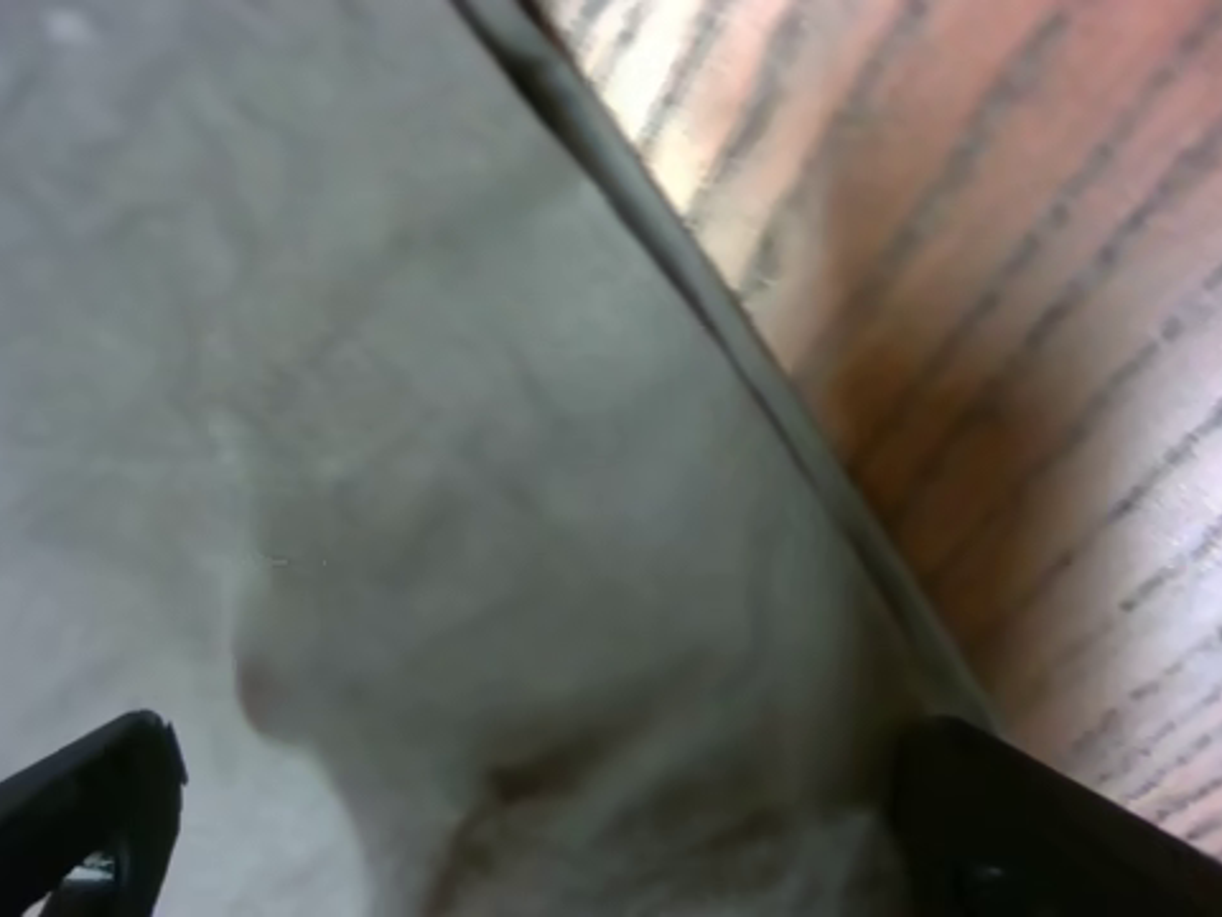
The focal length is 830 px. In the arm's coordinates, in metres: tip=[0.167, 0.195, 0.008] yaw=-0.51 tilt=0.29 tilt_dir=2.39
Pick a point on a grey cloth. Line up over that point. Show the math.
Grey cloth: at (245, 390)
Spot straight below the gripper: (578, 664)
Offset right in the picture ~ -0.049 m
Offset up in the picture ~ 0.034 m
Picture right, in the arm's axes = (cos(yaw), sin(yaw)) = (cos(-0.51), sin(-0.51)) = (0.873, -0.488)
Picture up, in the arm's axes = (-sin(yaw), cos(yaw)) = (0.488, 0.873)
Move = offset right * picture right + offset up * picture up = -0.049 * (0.873, -0.488) + 0.034 * (0.488, 0.873) = (-0.026, 0.054) m
New position = tip + move = (0.167, 0.195) + (-0.026, 0.054) = (0.141, 0.249) m
Length of the move = sqrt((-0.026)**2 + 0.054**2) = 0.060 m
Lined up before the move (within 0.02 m)? 0.060 >= 0.02, so no
